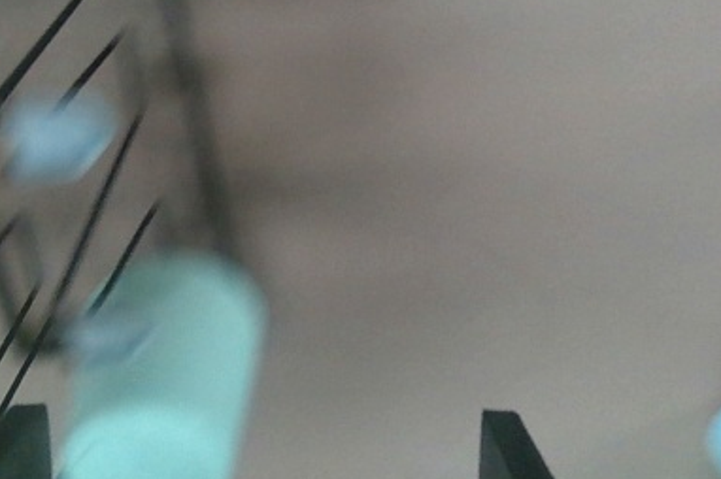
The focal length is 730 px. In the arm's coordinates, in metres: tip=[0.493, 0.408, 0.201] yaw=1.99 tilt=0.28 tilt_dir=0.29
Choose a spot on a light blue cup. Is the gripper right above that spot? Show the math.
Light blue cup: pixel (170, 349)
Where the gripper would land: (307, 119)
Gap right in the picture ≈ -0.047 m
Gap up in the picture ≈ -0.049 m
Picture right, in the arm's axes = (cos(yaw), sin(yaw)) = (cos(1.99), sin(1.99)) = (-0.407, 0.913)
Picture up, in the arm's axes = (-sin(yaw), cos(yaw)) = (-0.913, -0.407)
Move = gap right · picture right + gap up · picture up = -0.047 · (-0.407, 0.913) + (-0.049) · (-0.913, -0.407) = (0.064, -0.023) m
Goal = tip + move = (0.493, 0.408) + (0.064, -0.023) = (0.557, 0.385) m
Distance to move = √(0.064² + (-0.023)²) = 0.068 m
Lined up (within 0.02 m)? 0.068 ≥ 0.02, so no
